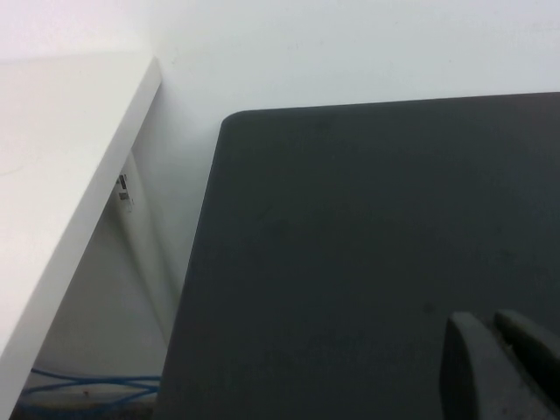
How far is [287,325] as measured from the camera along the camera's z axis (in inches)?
15.64

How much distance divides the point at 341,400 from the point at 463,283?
14.3 centimetres

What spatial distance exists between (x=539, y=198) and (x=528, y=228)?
48 millimetres

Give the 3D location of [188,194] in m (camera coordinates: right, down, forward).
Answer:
(-0.132, -0.029, 0.749)

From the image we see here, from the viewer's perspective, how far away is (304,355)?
37.7 centimetres

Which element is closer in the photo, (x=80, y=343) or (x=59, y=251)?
(x=59, y=251)

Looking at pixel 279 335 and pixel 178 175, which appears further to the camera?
pixel 178 175

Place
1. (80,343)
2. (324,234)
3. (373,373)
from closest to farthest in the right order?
(373,373) → (324,234) → (80,343)

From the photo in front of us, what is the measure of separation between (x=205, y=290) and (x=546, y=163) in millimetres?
360

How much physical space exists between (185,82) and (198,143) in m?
0.083

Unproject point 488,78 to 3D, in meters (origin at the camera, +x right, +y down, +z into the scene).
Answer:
(0.241, -0.160, 0.626)

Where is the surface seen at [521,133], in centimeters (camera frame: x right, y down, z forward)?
(25.9, -8.8, 58.0)

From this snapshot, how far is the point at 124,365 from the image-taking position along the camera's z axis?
0.979 m

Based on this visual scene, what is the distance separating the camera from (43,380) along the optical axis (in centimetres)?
102.1

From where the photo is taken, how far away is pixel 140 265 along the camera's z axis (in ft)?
2.525

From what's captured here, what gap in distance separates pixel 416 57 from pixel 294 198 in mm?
238

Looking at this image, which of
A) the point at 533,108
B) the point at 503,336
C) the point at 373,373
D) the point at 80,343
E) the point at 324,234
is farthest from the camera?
the point at 80,343

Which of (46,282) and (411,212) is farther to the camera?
(411,212)

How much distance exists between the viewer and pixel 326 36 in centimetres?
60.3

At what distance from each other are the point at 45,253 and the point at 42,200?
0.066 metres

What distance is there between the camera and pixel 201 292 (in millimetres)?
429

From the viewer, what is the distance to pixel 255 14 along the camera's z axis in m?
0.590

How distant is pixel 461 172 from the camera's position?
1.743ft
